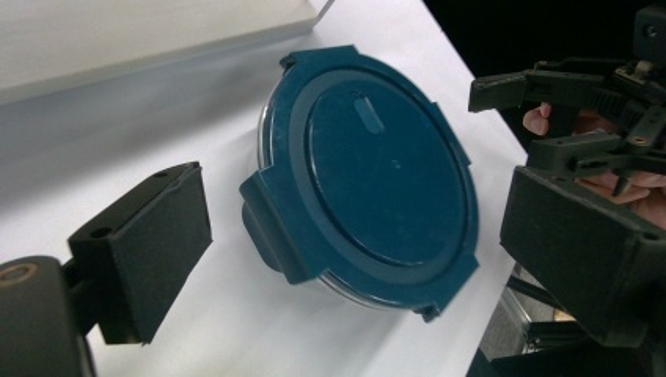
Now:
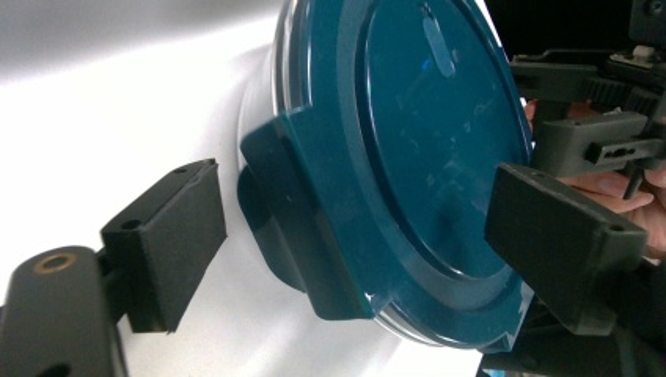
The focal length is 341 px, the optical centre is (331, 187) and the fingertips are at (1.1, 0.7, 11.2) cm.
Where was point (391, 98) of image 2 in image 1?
[329, 153]
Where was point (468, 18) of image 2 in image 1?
[397, 85]
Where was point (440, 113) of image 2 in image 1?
[370, 158]
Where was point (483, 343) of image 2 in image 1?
[411, 305]
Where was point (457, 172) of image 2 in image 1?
[386, 193]
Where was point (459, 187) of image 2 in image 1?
[387, 203]
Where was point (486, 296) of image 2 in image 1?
[419, 278]
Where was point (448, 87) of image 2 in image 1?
[377, 140]
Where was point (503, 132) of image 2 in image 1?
[431, 163]
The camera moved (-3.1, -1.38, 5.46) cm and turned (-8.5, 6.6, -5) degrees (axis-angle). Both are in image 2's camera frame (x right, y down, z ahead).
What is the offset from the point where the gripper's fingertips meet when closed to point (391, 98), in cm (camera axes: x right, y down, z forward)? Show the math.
Match in image 1: (329, 153)
Lens distortion: small
Corrected for the turn = (329, 153) rotated by (8.5, -6.6, 5) degrees = (294, 99)
Shift in x = 294 − 391 = -97 px
Pixels from centre = 294 − 331 = -37 px
Depth = (focal length × move right − pixels from centre × move ahead) ÷ shift = (341 × (-3.1) − (-37) × 5.46) ÷ (-97) = (-1057.1 − (-202.02)) ÷ (-97) = -855.08 ÷ (-97) = 8.8 cm
Right of the camera = (x − centre x) × depth ÷ focal length = (391 − 331) × 8.8 ÷ 341 = 1.5 cm
Down from the camera = (y − centre y) × depth ÷ focal length = (98 − 187) × 8.8 ÷ 341 = -2.3 cm
Offset = (right, down, depth) − fingertips = (1.5, -2.3, 8.8) − (1.1, 0.7, 11.2) = (0.4, -3.0, -2.4) cm
Is that point where the fingertips would close? no
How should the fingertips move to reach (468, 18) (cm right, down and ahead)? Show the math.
Match in image 1: (397, 85)
Lens distortion: small
Corrected for the turn = (397, 85) rotated by (8.5, -6.6, 5) degrees = (371, 34)
Shift in x = 371 − 468 = -97 px
Pixels from centre = 371 − 331 = 40 px
Depth = (focal length × move right − pixels from centre × move ahead) ÷ shift = (341 × (-3.1) − 40 × 5.46) ÷ (-97) = (-1057.1 − 218.4) ÷ (-97) = -1275.5 ÷ (-97) = 13.1 cm
Right of the camera = (x − centre x) × depth ÷ focal length = (468 − 331) × 13.1 ÷ 341 = 5.3 cm
Down from the camera = (y − centre y) × depth ÷ focal length = (18 − 187) × 13.1 ÷ 341 = -6.5 cm
Offset = (right, down, depth) − fingertips = (5.3, -6.5, 13.1) − (1.1, 0.7, 11.2) = (4.2, -7.2, 1.9) cm
Is that point where the fingertips would close? no
